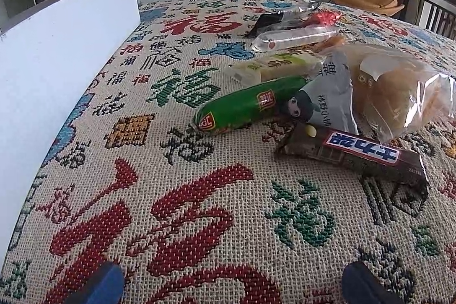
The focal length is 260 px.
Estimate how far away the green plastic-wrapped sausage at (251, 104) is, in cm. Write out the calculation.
Real span ~ 2.2 cm
Opposite edges: (245, 88), (257, 120)
Apparent span = sqrt((257 - 245)**2 + (120 - 88)**2) = 34 px
Depth = focal length * real span / apparent span = 260 * 2.2 / 34 = 16.8 cm
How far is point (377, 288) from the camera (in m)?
0.08
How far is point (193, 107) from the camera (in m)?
0.18
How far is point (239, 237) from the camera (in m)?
0.12
